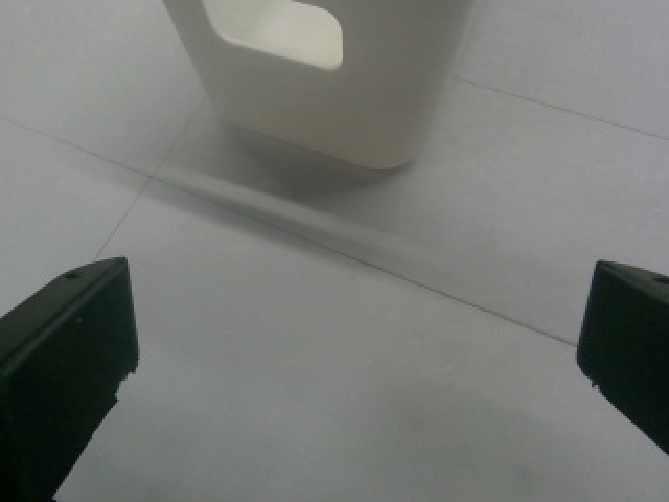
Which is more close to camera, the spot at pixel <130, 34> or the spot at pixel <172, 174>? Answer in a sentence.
Of the spot at pixel <172, 174> and the spot at pixel <130, 34>, the one nearer the lens is the spot at pixel <172, 174>.

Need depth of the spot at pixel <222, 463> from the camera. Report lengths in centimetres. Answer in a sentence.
From the viewpoint of this photo, the spot at pixel <222, 463> is 13.9 cm away.

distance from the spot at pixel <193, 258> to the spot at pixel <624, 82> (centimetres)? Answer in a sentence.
The Euclidean distance from the spot at pixel <193, 258> to the spot at pixel <624, 82> measures 18.8 cm.

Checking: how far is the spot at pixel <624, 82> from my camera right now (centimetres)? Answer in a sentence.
Relative to the camera, the spot at pixel <624, 82> sits at a depth of 19.3 cm.

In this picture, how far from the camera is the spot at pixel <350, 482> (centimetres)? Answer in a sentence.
Seen from the camera, the spot at pixel <350, 482> lies at a depth of 13.7 cm.

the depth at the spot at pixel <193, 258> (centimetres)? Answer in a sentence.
The z-distance from the camera to the spot at pixel <193, 258> is 16.5 cm.

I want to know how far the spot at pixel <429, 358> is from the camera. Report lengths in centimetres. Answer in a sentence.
The depth at the spot at pixel <429, 358> is 15.0 cm.

